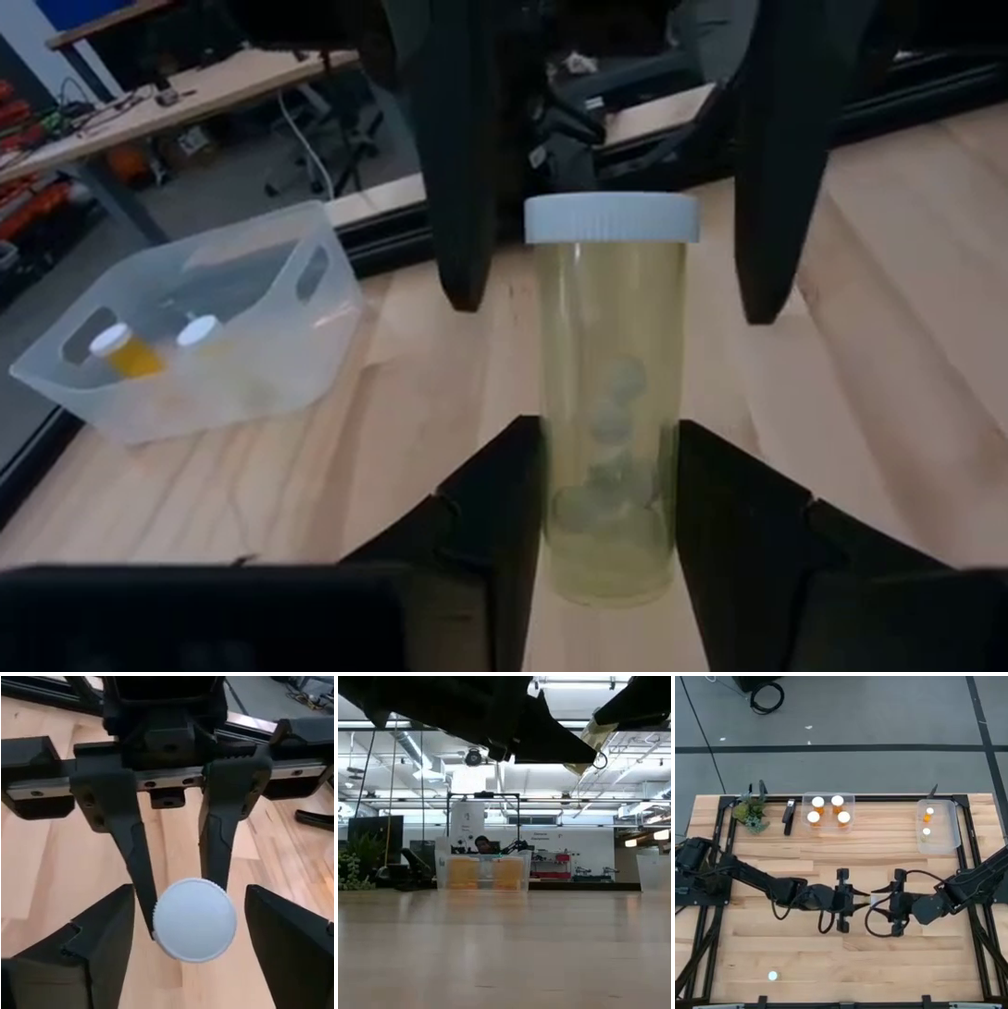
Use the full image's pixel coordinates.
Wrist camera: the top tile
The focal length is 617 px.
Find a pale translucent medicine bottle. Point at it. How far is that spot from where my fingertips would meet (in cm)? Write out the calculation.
Where the fingertips would meet: pixel (614, 455), depth ≈ 11.0 cm
Pale translucent medicine bottle: pixel (608, 380), depth ≈ 9.2 cm
Forward = object depth − fingertip depth = 9.2 − 11.0 = -1.8 cm
Right of the fingertips ≈ -0.2 cm
Down from the fingertips ≈ -1.4 cm
Distance = √(forward² + right² + down²) = √((-1.8)² + (-0.2)² + (-1.4)²) = 2.3 cm
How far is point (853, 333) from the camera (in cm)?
30.8
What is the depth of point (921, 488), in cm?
24.0
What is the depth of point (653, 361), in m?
0.094
